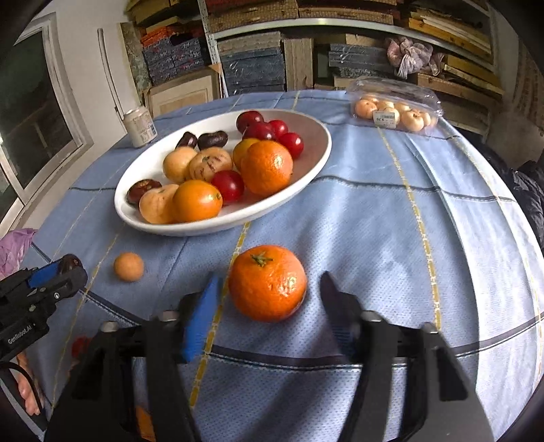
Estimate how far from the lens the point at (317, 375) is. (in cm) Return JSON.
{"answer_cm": 9.0}
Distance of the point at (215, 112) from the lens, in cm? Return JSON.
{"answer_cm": 44.3}
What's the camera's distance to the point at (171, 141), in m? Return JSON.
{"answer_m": 0.282}
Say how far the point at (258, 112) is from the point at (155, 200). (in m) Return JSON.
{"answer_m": 0.194}
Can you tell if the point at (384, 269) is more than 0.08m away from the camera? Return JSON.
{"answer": true}
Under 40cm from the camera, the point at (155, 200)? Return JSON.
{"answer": true}
